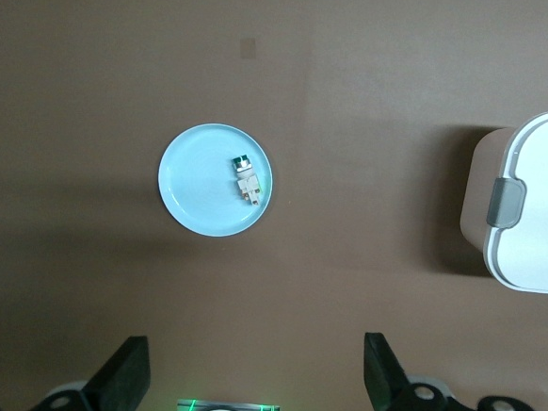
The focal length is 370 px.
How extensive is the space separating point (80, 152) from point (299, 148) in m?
0.359

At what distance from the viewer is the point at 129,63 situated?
57.0 cm

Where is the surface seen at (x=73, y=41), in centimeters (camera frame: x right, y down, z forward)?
(-30.9, -25.2, 56.4)

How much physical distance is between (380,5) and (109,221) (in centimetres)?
55.8

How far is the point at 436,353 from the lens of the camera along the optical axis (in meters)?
0.670

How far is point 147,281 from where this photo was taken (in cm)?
64.9

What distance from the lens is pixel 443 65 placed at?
56.1 cm

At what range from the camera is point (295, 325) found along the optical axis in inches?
26.12

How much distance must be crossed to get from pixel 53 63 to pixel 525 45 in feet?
2.416

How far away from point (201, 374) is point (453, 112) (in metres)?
0.642

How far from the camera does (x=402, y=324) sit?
0.659 m

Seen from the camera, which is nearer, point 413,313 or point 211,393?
point 413,313

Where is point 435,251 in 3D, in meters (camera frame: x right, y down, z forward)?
(0.281, 0.080, 0.627)

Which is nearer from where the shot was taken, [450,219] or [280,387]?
[450,219]

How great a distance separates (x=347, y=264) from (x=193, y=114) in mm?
361

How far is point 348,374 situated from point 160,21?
68.9 centimetres

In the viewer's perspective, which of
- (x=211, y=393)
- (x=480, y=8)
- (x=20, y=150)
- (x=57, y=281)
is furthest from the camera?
(x=211, y=393)

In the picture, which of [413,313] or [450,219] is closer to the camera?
[450,219]

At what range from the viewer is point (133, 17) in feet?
1.821

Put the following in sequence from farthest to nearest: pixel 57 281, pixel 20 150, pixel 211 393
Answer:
pixel 211 393 → pixel 57 281 → pixel 20 150

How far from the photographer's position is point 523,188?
45.1 cm

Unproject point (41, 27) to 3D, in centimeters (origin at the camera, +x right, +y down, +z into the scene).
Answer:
(-35.5, -27.2, 56.1)

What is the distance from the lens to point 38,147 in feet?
1.969
